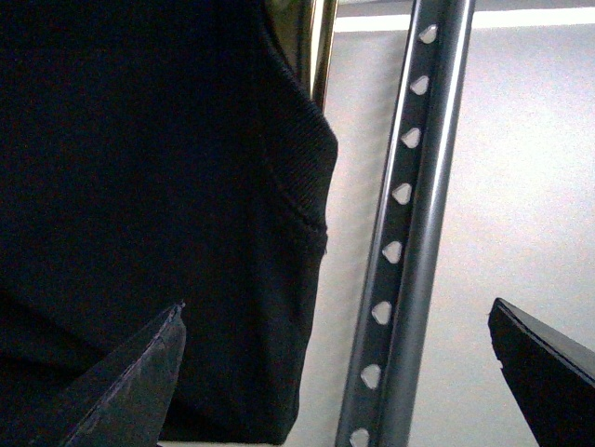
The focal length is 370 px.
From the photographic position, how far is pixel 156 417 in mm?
88

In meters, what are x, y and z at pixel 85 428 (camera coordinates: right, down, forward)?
(-0.036, 0.034, 0.063)

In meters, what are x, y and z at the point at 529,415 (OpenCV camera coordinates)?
(0.054, 0.044, 0.086)

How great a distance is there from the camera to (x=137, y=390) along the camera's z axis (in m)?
0.078

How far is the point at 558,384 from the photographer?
0.077 meters

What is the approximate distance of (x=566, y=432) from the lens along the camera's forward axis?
0.076 m

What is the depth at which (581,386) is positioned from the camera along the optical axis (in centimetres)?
7.2

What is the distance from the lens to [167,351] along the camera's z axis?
9.2cm

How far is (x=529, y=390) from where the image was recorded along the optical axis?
0.085m

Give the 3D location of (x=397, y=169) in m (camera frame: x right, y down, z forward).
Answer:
(0.084, -0.049, 0.314)

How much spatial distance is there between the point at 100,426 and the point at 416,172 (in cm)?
30.1

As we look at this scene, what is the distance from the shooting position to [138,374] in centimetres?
7.8

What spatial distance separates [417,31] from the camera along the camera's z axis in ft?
1.125

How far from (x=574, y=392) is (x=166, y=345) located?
90mm
